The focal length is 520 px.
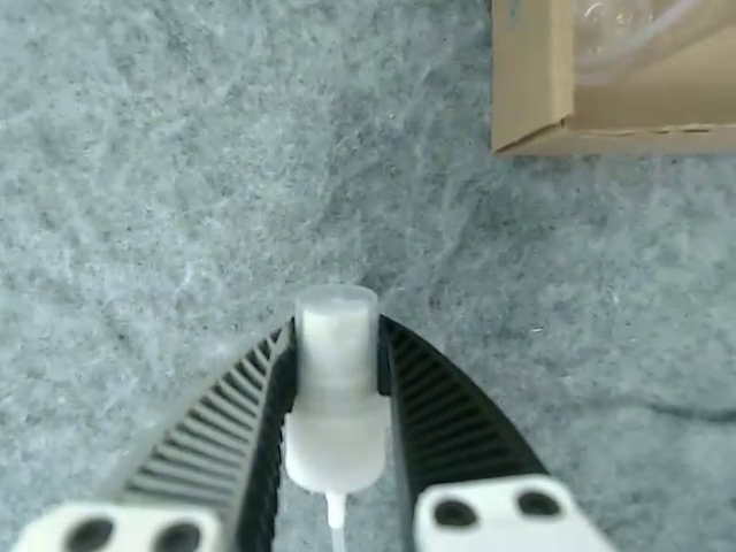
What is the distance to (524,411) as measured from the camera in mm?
177

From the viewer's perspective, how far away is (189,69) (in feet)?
0.55

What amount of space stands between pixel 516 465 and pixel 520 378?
95 mm

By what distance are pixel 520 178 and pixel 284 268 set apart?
0.275 ft

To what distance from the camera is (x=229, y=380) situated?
0.355 feet

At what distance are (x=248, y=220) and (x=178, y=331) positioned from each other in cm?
4.5

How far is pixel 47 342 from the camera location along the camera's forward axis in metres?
0.18

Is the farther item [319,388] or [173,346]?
[173,346]

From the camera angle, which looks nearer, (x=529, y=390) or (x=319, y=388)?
(x=319, y=388)

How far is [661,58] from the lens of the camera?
0.17 meters

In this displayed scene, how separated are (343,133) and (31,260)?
11.3 cm

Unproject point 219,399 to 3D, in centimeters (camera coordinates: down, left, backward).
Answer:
(2.4, 2.9, -10.3)

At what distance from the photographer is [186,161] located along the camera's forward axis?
0.563ft

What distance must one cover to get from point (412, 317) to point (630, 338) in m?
0.07

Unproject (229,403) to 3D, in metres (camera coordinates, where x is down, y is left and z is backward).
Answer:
(0.024, 0.027, -0.103)

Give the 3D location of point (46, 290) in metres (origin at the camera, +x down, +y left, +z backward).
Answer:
(0.003, 0.108, -0.176)

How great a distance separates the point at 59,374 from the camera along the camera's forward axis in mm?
178

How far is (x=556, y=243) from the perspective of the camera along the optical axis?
0.566ft

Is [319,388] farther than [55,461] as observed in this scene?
No

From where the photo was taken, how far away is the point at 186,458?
0.291 feet

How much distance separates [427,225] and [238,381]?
8.9 centimetres
